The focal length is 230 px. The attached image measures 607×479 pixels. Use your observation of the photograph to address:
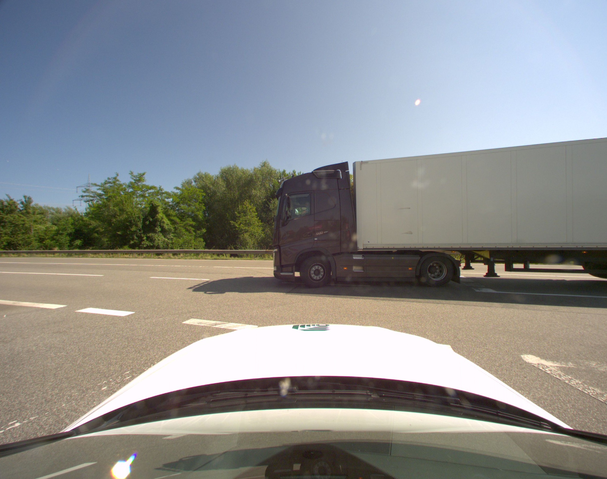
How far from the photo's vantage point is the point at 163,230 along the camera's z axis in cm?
2718

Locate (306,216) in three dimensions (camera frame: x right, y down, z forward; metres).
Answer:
(-0.03, -0.69, 7.28)

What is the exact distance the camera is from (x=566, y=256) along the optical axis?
6.44m

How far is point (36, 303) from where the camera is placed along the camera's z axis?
5937 mm

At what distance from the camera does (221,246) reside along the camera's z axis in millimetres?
43922

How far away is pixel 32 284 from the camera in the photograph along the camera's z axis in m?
8.63

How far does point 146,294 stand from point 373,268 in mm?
6869

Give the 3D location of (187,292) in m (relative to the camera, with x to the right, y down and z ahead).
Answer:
(-3.57, 1.61, 6.76)

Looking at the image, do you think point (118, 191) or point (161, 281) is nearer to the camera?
point (161, 281)

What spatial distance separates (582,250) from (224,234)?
37766 mm

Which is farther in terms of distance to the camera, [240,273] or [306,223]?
[240,273]

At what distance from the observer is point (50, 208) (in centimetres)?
7789

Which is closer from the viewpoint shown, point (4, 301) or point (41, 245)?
point (4, 301)

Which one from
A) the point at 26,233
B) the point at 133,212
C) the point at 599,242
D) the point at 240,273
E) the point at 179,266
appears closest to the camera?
the point at 599,242

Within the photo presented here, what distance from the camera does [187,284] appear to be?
802 centimetres

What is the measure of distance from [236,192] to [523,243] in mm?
37304

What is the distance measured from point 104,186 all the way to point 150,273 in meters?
34.7

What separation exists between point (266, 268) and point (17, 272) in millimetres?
13874

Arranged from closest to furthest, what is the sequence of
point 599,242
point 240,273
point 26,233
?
point 599,242
point 240,273
point 26,233

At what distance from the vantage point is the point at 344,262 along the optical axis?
7.15m

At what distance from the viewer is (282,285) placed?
7.61 meters

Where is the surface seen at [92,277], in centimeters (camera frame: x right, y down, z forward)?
(-954, 173, 1009)

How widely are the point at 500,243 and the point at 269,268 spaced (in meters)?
9.52
